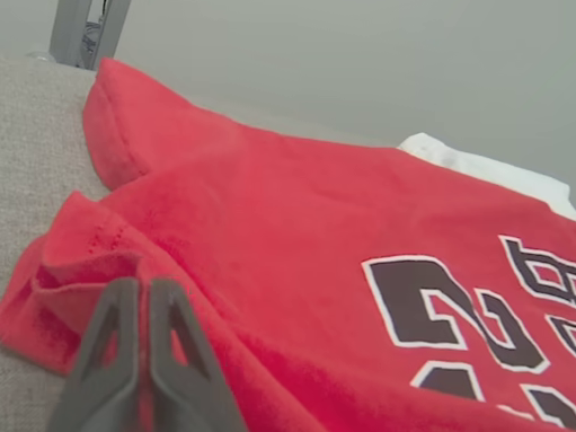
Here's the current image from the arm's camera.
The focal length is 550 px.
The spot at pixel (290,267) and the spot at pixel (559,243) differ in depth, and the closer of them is the spot at pixel (290,267).
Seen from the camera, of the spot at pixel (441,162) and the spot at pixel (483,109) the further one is the spot at pixel (483,109).
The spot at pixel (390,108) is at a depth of 73cm.
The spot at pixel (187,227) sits 17cm from the camera.
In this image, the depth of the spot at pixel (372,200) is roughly 27cm.
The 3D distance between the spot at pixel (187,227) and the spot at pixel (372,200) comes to 12cm.
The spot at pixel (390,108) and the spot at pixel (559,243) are 46cm apart.
